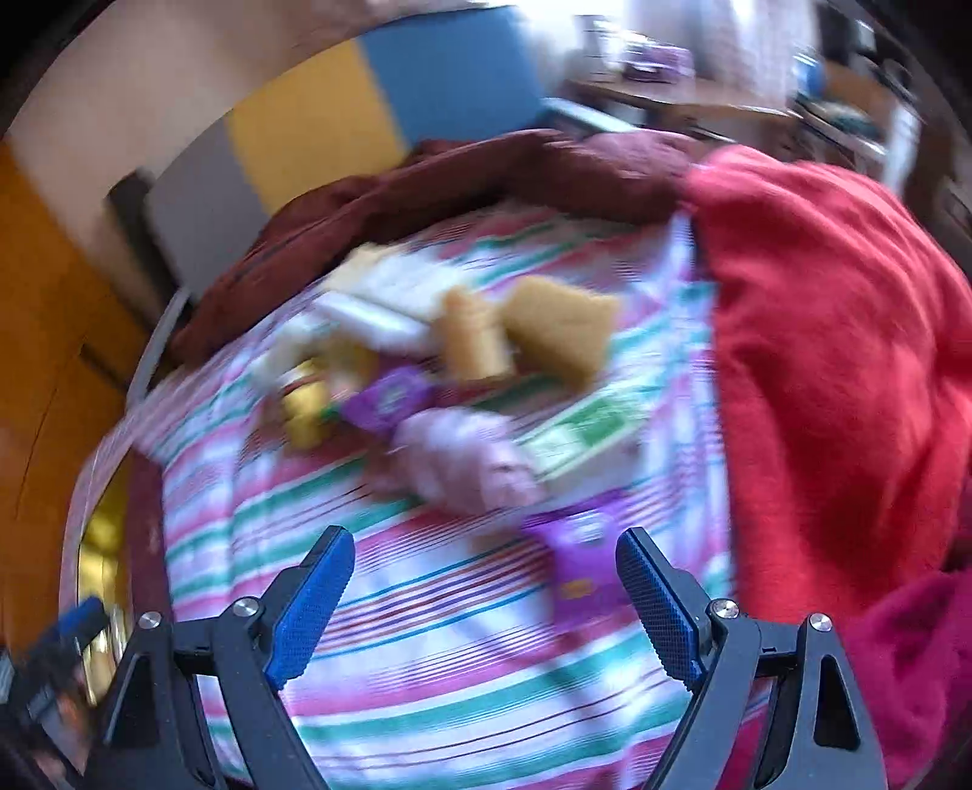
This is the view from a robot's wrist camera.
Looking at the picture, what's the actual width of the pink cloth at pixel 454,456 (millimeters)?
61
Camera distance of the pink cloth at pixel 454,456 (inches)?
8.3
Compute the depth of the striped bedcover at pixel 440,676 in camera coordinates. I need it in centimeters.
17.8
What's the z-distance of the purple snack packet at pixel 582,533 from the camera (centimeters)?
17.7
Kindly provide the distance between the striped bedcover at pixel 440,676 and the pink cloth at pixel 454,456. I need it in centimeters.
13.0
